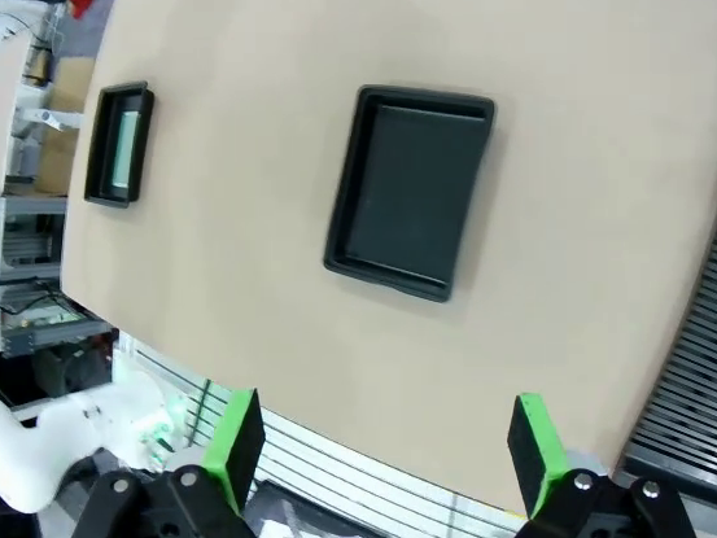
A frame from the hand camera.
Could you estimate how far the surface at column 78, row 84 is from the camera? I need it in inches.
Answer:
Looks like 62.5 inches.
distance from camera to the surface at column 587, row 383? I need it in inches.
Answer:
Estimated at 15.2 inches.
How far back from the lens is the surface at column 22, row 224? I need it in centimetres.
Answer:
Estimated at 191.2 centimetres.
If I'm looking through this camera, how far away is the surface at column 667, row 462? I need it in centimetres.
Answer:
The depth is 33.2 centimetres.
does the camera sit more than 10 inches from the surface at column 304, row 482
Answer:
Yes
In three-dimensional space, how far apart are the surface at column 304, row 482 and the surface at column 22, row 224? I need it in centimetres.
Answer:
Just about 210.2 centimetres.
